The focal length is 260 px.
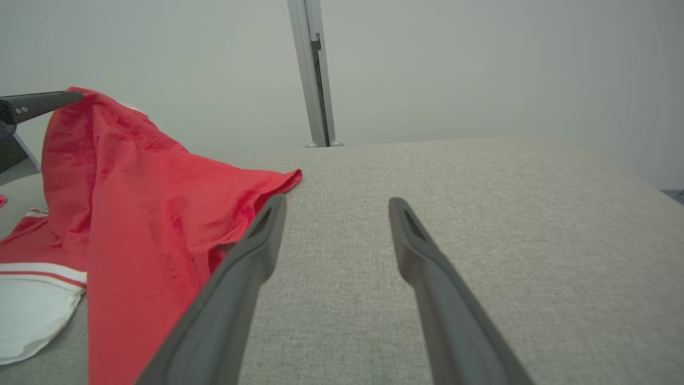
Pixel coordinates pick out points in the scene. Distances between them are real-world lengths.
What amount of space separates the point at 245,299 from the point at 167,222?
8.54 inches

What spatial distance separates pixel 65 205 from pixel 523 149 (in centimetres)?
54.2

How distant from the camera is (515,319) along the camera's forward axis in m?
0.159

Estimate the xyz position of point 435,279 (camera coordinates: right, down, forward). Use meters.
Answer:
(0.026, 0.025, 0.072)

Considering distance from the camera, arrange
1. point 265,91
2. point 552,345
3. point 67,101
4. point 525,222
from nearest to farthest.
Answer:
1. point 552,345
2. point 525,222
3. point 67,101
4. point 265,91

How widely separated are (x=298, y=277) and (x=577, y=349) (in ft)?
0.587

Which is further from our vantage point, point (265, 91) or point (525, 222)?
point (265, 91)

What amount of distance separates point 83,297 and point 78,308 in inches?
0.40

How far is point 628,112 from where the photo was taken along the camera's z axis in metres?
0.563

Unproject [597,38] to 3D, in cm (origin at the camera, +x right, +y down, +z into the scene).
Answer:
(52.2, -30.9, 49.6)

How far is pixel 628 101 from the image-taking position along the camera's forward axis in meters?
0.551

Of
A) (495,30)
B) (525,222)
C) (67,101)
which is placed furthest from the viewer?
(495,30)

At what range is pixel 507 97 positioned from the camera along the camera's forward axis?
0.585 metres

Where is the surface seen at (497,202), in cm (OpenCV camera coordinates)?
(15.2, 1.2, 25.0)

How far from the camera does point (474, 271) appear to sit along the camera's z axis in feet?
0.621

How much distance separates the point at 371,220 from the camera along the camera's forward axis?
9.58 inches

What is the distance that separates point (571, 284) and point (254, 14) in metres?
0.668

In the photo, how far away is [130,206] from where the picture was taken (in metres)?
0.234

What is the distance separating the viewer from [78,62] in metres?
0.627

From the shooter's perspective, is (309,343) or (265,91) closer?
(309,343)

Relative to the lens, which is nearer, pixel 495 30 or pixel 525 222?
pixel 525 222

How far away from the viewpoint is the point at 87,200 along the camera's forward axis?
10.48 inches

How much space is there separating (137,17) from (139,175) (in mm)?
521
